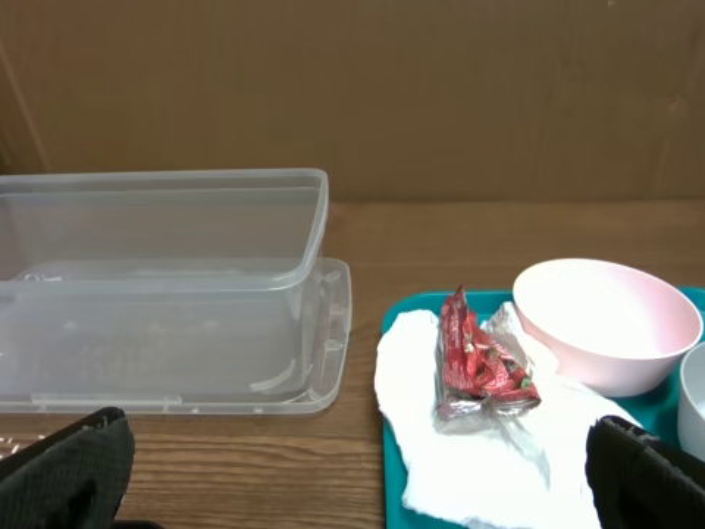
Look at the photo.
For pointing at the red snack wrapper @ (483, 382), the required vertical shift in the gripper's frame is down.
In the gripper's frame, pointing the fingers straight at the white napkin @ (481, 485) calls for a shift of 6.2 centimeters right and 14.1 centimeters down.
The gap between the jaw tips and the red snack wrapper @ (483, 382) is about 22.1 centimeters.
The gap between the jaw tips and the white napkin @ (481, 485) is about 18.5 centimeters.
